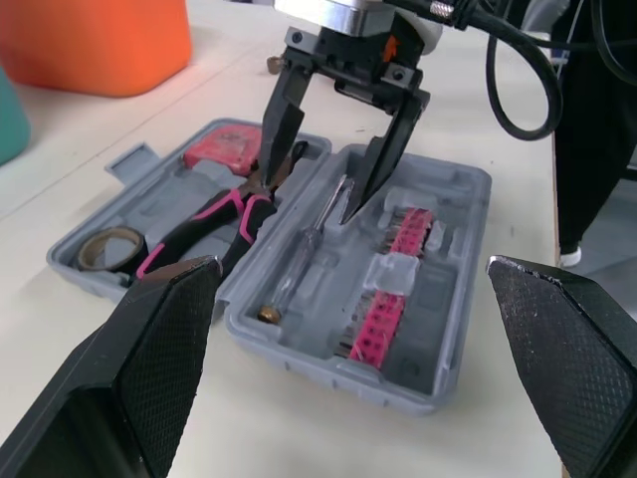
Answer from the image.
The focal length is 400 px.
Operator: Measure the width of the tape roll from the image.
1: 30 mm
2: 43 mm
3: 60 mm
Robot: 2
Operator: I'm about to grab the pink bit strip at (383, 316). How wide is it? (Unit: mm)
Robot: 17 mm
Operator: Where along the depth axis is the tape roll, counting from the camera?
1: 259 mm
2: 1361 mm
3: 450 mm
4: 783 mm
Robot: 1
